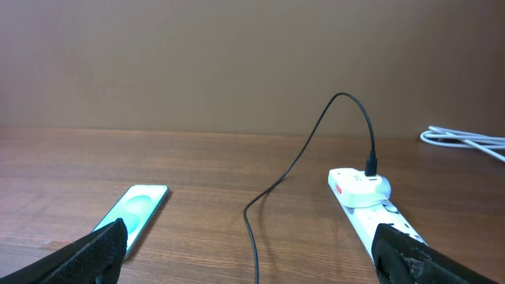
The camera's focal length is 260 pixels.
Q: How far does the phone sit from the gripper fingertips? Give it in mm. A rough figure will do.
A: 344mm
